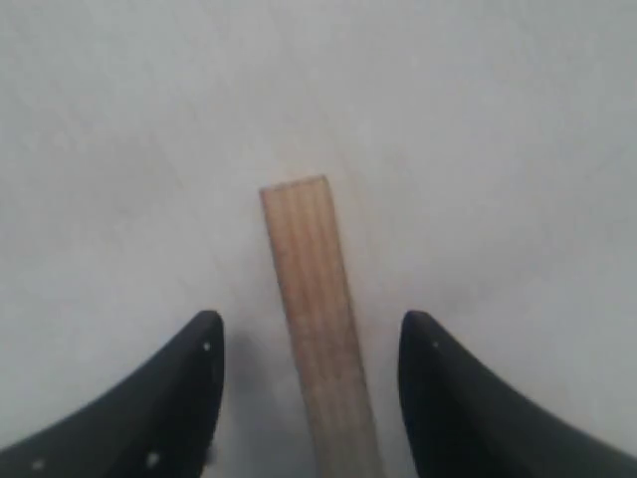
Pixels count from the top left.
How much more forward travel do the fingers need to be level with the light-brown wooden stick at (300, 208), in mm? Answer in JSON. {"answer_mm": 21}
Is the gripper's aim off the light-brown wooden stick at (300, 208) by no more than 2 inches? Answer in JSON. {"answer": true}
